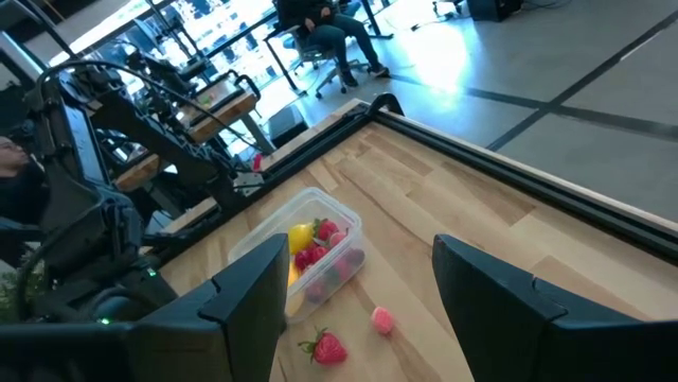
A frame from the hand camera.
Would a 20 centimetres advance of the TCP along its approach vector fall short of the red strawberry located at x=302, y=258? (Y/N)
Y
Report fingertip-to-small pink fruit located at x=382, y=318 range. Use centimetres. No need to be exact. Leave out the unit.
28
From the wrist cam's point of view, where is the red strawberry located at x=302, y=258 relative to the gripper's aim, horizontally and vertically? Use centimetres. No need to be exact.
left 6 / down 20
